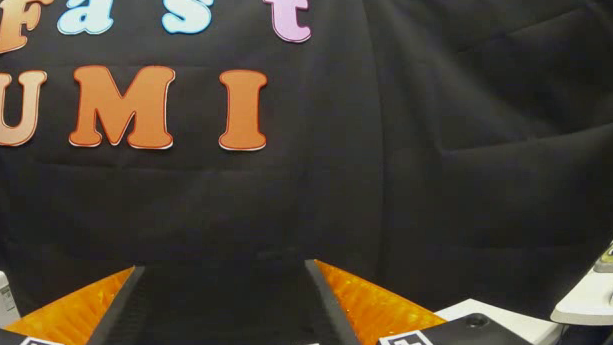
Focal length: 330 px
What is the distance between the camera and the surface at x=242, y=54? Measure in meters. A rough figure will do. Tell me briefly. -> The camera is 1.2 m from the surface at x=242, y=54.
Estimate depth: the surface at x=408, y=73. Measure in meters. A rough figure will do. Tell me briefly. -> Maybe 1.3 m.
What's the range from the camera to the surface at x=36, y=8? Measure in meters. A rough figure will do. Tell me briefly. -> It's 0.9 m away.
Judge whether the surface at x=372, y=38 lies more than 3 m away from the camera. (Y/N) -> N
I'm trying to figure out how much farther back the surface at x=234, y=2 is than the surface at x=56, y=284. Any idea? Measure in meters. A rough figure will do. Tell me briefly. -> 0.2 m more distance.
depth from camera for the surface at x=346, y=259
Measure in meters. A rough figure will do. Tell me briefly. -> The depth is 1.4 m.
